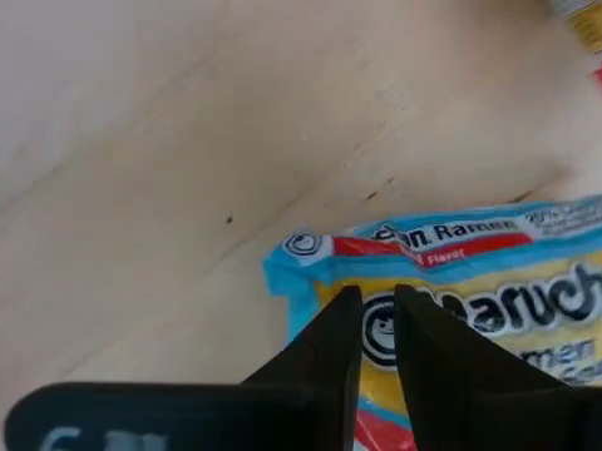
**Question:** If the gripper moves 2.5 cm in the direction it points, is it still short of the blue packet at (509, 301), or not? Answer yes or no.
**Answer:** no

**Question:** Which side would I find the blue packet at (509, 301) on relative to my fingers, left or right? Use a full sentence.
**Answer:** Measured against the claw, the blue packet at (509, 301) lies right.

